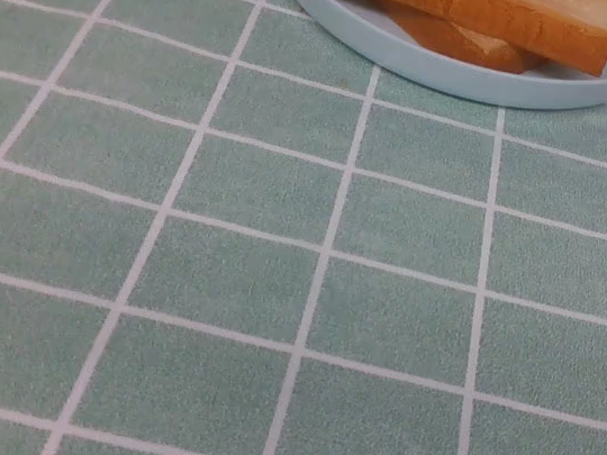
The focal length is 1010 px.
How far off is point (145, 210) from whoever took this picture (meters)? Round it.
Close to 0.31 m.
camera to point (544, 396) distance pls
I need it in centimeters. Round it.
Point (544, 396) sits about 29 cm away.
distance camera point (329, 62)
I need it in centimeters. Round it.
It's roughly 39 cm from the lens.
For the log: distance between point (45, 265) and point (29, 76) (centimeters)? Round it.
Best guess: 9 cm.
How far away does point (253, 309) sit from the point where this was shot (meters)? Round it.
Somewhere near 0.29 m.
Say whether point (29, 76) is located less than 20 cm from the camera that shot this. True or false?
false
